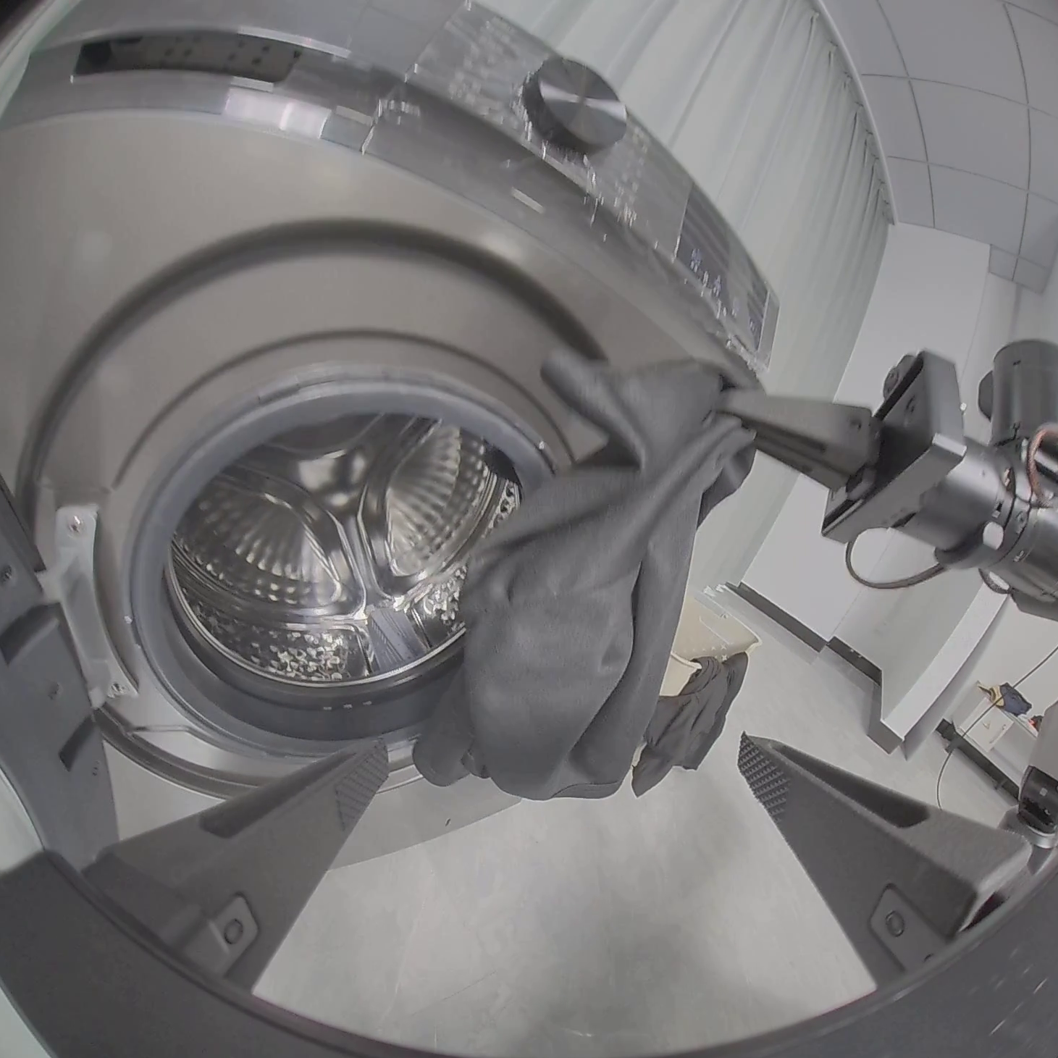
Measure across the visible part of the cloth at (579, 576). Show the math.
Actual size ~ 9.5 cm
Opposite edges: (483, 541), (679, 614)
Size in the image = sqrt((679 - 483)**2 + (614 - 541)**2) = 209 px
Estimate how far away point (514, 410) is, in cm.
22.9
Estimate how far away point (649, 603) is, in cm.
16.2
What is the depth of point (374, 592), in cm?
56.1
